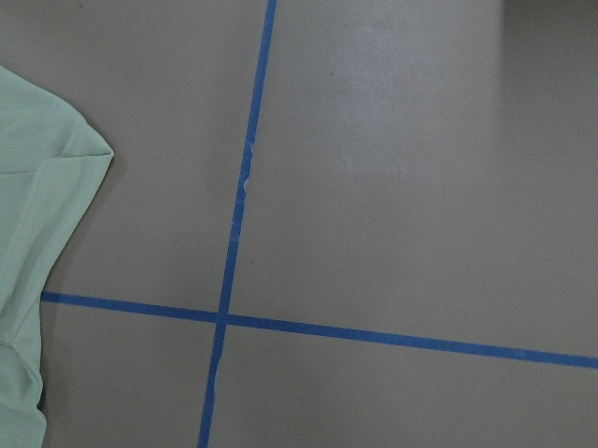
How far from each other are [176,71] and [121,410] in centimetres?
34.7

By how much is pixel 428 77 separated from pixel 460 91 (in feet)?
0.115

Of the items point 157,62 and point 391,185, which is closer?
point 391,185

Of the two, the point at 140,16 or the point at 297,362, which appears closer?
the point at 297,362

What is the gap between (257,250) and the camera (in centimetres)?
42.8

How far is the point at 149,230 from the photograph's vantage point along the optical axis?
0.437m

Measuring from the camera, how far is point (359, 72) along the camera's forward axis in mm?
454

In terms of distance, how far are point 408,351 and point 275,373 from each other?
12.7 centimetres

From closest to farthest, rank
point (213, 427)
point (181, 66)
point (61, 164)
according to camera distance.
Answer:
point (213, 427) < point (61, 164) < point (181, 66)

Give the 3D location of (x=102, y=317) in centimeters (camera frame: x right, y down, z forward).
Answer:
(-19.4, 9.4, 42.4)

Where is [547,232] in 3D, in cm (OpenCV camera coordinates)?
(23.9, 1.0, 41.8)

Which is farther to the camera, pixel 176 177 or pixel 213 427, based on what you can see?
pixel 176 177

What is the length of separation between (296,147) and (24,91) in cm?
30.4

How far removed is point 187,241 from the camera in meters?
0.433

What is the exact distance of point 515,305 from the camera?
1.338ft

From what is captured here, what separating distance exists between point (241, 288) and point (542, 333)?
0.941ft

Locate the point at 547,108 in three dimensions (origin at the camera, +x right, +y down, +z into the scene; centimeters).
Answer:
(25.1, -11.6, 43.8)

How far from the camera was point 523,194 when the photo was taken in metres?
0.425

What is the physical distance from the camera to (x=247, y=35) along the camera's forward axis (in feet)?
1.534

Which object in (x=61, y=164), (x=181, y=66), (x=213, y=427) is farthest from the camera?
(x=181, y=66)

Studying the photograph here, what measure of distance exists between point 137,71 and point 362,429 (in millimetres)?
429

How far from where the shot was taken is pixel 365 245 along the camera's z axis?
424 mm

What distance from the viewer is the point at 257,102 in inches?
17.88
